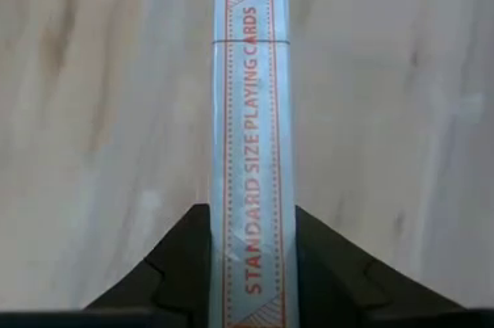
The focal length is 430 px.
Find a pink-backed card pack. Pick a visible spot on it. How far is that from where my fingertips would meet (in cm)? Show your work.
Where the fingertips would meet: at (248, 228), depth ≈ 11.0 cm
Pink-backed card pack: at (252, 150), depth ≈ 9.2 cm
Ahead = object depth − fingertip depth = 9.2 − 11.0 = -1.8 cm
Right of the fingertips ≈ -0.1 cm
Down from the fingertips ≈ -2.0 cm
Distance = √(ahead² + right² + down²) = √((-1.8)² + (-0.1)² + (-2.0)²) = 2.7 cm
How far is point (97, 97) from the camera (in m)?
0.183
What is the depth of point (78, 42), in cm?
18.7
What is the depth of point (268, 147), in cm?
9.2
